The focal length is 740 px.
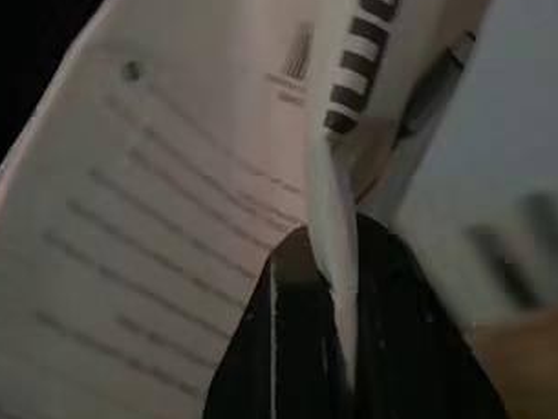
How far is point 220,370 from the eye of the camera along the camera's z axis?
0.08m

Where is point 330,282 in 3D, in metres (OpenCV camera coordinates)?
(0.006, 0.008, 0.081)

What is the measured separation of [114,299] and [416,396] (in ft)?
0.20

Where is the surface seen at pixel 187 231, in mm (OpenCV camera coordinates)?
(-15, 3, 123)

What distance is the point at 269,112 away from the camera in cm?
13.1

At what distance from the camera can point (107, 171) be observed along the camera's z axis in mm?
118

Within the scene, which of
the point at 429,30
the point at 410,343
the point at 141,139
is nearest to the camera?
the point at 410,343

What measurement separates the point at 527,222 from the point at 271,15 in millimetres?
714

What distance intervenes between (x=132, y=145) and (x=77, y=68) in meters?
0.01

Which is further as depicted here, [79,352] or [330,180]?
[79,352]

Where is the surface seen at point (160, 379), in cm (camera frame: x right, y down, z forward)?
(-1.8, 2.6, 11.8)

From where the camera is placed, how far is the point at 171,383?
119 mm

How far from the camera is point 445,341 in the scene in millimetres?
77

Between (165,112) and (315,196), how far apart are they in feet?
0.16

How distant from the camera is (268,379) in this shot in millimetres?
72

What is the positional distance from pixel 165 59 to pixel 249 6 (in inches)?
0.77

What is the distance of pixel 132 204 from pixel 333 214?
46 mm

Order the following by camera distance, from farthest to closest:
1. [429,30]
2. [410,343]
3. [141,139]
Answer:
[141,139]
[429,30]
[410,343]

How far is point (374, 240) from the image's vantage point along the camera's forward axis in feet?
0.27

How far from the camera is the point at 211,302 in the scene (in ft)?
0.41

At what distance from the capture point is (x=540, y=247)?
2.623 ft

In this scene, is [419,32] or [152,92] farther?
[152,92]

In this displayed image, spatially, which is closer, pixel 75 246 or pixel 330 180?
pixel 330 180
